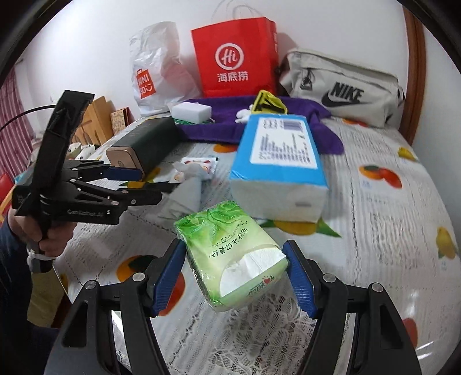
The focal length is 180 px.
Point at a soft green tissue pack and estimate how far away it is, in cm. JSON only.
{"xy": [230, 256], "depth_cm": 10.3}
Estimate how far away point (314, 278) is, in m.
0.073
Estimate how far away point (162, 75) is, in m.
0.409
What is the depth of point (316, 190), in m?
0.142
